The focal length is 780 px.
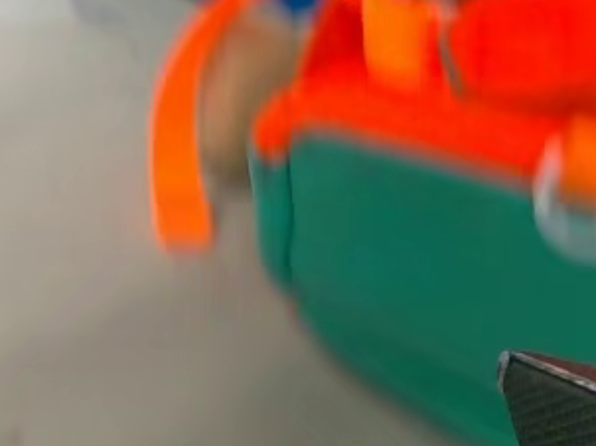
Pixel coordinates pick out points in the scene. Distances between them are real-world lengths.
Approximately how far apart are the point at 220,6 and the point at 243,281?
0.369ft

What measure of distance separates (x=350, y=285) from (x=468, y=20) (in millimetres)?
87

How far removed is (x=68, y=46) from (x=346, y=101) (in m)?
0.258

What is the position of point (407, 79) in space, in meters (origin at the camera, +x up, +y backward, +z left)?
(0.044, -0.258, -0.033)

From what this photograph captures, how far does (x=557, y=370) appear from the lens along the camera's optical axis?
0.307ft

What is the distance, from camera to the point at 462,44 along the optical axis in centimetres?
25.2

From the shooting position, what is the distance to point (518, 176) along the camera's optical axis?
8.13 inches

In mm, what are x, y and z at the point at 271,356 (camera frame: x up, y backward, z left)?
(-46, -269, 9)

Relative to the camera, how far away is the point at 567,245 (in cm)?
20.2

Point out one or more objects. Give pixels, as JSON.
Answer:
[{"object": "backpack", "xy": [480, 239]}]

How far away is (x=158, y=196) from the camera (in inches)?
12.64

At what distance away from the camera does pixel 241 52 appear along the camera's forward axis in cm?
32.9

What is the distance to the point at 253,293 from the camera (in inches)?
11.52

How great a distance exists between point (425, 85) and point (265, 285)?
3.64 inches

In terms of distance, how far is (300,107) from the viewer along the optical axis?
0.823ft
